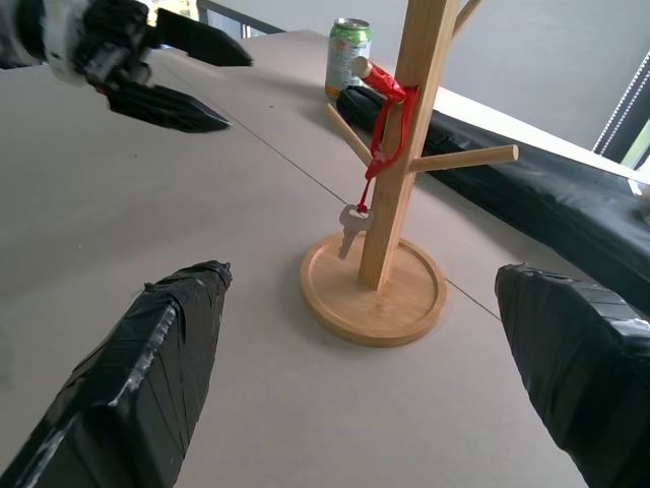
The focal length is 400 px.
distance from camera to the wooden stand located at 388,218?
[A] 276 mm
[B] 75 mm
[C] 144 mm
A

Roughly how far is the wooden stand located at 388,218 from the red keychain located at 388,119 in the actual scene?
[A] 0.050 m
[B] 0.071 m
B

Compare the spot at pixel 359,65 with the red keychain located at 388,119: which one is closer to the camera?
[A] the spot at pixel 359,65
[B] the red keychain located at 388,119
A

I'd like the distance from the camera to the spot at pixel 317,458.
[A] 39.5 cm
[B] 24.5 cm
B

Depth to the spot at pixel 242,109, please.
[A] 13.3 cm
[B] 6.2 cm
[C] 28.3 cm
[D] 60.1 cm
D

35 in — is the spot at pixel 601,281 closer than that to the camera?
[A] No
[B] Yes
B

